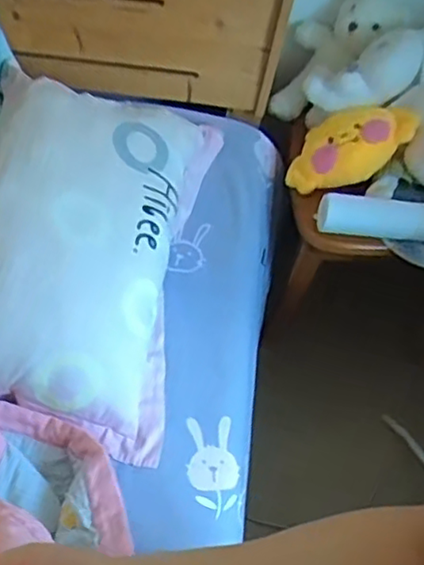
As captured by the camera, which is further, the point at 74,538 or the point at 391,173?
the point at 391,173

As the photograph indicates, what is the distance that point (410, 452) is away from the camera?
147.1 cm

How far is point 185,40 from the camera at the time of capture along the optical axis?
1246mm

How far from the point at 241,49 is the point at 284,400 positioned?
0.729 meters

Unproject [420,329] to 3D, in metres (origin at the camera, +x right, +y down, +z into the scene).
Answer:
(0.424, 0.109, 1.367)

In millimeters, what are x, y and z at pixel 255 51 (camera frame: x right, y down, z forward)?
(67, -398, 1258)

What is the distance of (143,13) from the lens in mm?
1192

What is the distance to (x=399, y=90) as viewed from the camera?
129.4 centimetres

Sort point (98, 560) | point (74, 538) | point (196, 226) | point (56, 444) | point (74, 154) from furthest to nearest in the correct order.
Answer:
1. point (196, 226)
2. point (74, 154)
3. point (56, 444)
4. point (74, 538)
5. point (98, 560)

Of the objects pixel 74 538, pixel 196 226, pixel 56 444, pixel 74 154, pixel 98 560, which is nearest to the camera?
pixel 98 560

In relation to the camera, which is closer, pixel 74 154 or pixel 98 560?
pixel 98 560

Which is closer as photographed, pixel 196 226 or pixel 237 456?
pixel 237 456

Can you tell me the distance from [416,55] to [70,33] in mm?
608

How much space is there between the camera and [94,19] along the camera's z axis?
3.886 ft

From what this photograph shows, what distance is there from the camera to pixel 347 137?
4.152 ft

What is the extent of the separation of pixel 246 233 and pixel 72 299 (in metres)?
0.419

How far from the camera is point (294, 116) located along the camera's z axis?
1409mm

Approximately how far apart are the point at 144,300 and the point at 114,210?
15.0 centimetres

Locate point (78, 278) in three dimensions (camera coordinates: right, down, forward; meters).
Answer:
(-0.209, -0.003, 0.972)

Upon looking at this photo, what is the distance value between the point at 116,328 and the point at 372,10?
76.4cm

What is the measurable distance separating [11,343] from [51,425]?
138mm

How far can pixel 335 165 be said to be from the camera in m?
1.260

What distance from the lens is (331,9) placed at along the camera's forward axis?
4.341 feet
